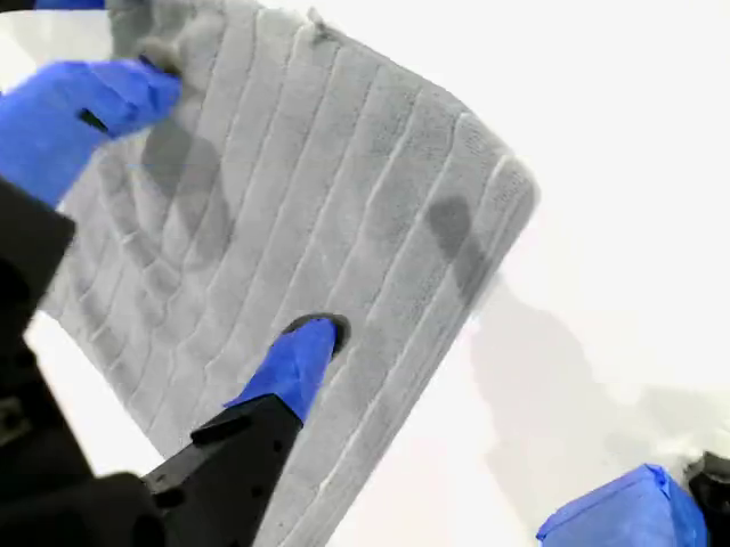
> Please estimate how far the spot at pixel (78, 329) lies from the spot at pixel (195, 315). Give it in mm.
About 139 mm.
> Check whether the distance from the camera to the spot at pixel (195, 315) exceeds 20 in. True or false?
False.
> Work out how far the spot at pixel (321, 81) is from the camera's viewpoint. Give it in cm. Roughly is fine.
About 25 cm.
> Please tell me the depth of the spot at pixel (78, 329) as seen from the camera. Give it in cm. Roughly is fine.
About 40 cm.
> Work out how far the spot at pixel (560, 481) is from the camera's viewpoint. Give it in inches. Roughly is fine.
About 8 in.
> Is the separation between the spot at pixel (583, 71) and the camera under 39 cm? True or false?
True.
